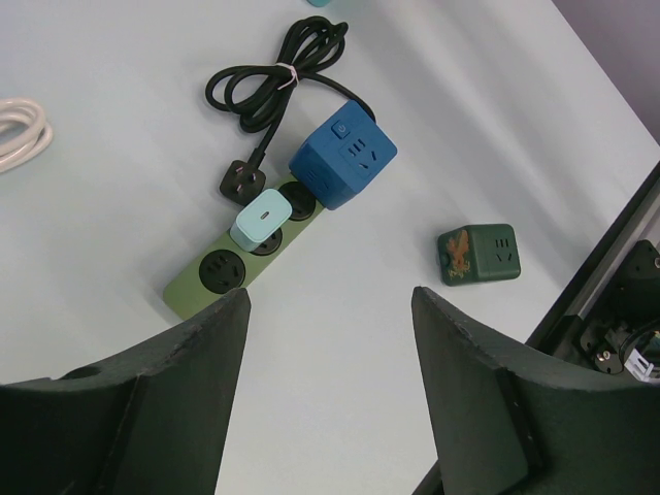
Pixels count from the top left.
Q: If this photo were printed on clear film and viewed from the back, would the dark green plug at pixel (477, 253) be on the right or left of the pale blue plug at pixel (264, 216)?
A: left
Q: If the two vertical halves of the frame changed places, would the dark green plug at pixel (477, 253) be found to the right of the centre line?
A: no
